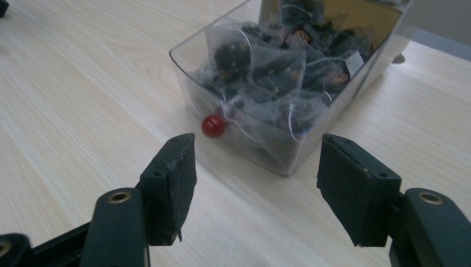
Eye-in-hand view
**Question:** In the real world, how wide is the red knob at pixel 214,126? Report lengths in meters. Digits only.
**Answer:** 0.017

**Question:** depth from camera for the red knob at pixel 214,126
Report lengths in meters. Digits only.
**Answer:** 0.172

